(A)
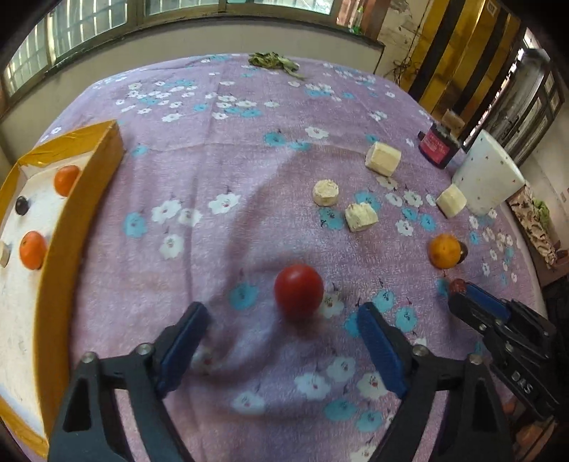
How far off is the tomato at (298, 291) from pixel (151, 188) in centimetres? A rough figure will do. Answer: 15 cm.
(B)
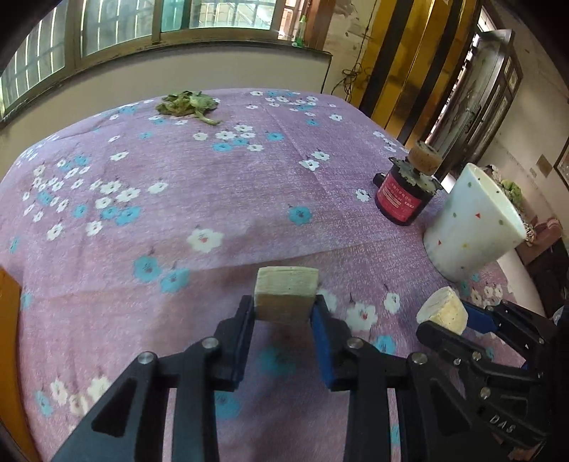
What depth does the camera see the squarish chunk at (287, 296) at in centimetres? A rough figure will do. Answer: 11 cm.
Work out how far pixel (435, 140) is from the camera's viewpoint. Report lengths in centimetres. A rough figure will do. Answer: 161 cm.
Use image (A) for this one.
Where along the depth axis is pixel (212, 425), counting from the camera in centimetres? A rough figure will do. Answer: 9 cm.
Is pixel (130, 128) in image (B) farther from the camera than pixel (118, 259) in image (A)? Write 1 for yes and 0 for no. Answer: 1
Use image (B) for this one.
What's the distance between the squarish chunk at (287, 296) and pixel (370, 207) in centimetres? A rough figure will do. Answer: 17 cm.
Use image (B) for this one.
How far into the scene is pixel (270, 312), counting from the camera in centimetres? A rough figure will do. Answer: 12 cm.
